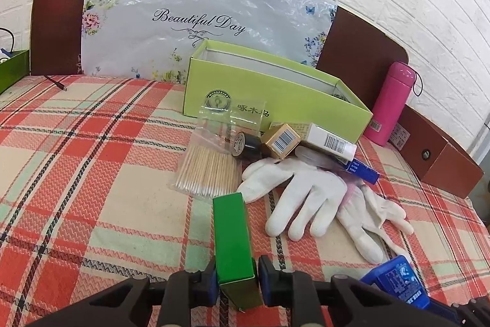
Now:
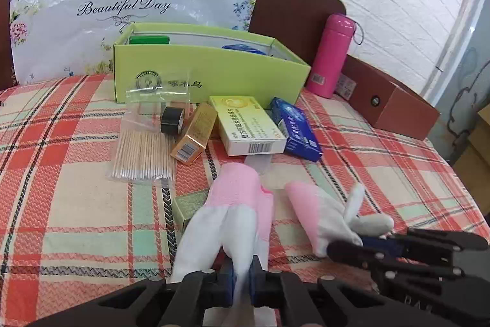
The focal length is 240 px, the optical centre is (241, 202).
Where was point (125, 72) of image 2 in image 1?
[196, 87]
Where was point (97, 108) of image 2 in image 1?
[163, 116]
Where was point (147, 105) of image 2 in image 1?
[214, 124]
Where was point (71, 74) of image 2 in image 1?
[138, 76]
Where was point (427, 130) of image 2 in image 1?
[469, 188]
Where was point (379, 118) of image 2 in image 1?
[428, 172]
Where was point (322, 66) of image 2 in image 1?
[380, 113]
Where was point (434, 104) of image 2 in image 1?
[479, 163]
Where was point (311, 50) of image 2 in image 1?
[372, 95]
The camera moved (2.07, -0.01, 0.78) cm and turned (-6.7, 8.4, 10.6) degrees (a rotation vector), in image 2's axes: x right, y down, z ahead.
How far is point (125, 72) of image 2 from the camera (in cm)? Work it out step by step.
In image 1: (196, 87)
Lens distortion: too large to triangulate
Estimated depth ≈ 24.9 cm
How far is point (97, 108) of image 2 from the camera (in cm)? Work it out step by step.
In image 1: (163, 116)
Lens distortion: too large to triangulate
Estimated depth ≈ 26.4 cm
